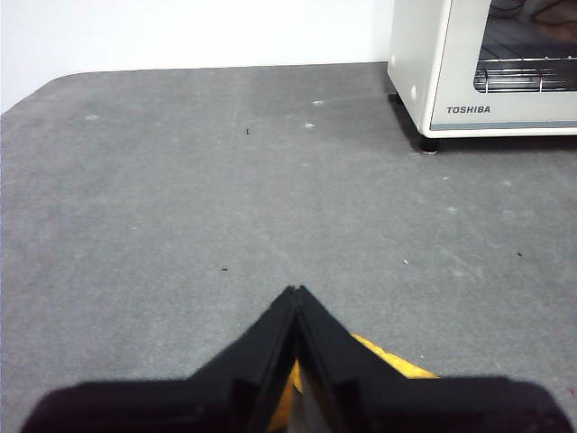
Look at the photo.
1. depth of the point at column 459, row 105
Answer in a sentence.
Its depth is about 15.6 in.
2. Which is further into the scene, the point at column 137, row 40 or the point at column 496, row 309? Tell me briefly.
Farther: the point at column 137, row 40
3. Depth to the point at column 518, row 299, please. Answer in a sentence.
That's 10.7 in.
4. Camera-to-point at column 213, row 159 range? Answer in a sentence.
The point at column 213, row 159 sits about 17.6 in away.
5. Of the two, the point at column 535, row 370 and the point at column 57, row 232, which one is farther back? Answer in a sentence.
The farther one is the point at column 57, row 232.
